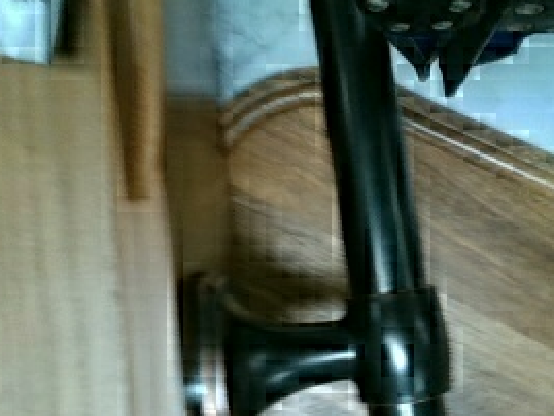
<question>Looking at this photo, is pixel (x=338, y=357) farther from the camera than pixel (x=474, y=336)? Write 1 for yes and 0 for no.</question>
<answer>0</answer>
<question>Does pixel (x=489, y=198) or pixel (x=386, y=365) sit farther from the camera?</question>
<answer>Pixel (x=489, y=198)</answer>
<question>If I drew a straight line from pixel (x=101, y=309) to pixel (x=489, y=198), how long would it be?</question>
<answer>14.2 cm</answer>
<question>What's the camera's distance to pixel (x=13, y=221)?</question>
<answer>22.6 cm</answer>
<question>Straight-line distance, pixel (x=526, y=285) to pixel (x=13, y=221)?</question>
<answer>18.2 cm</answer>
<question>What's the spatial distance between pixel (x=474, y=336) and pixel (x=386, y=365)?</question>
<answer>8.0 cm</answer>
